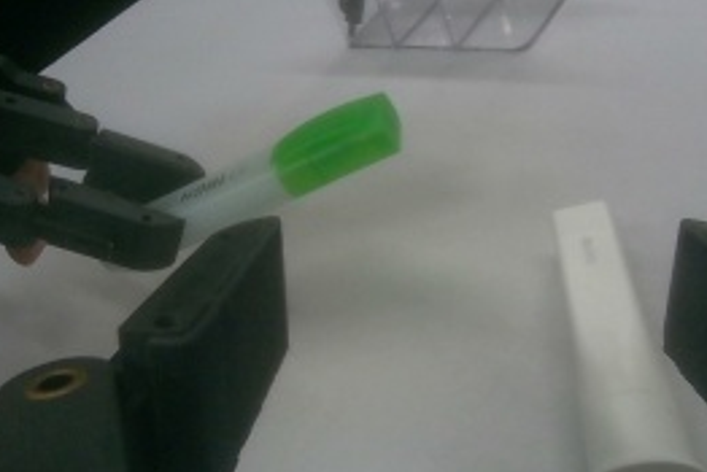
Q1. Seen from behind a backlit sign showing this photo, does the green cap located at (349, 138) appear to the right or left of the white tube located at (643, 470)?
A1. right

Q2. To switch this shot from landscape to portrait, suppose you rotate it a quarter turn to the left, counterclockwise. Would the white tube then sit below or above the green cap located at (349, 138)?
A2. above

Q3. If the picture were flipped upside down, would the white tube be above the green cap located at (349, 138)?
A3. yes

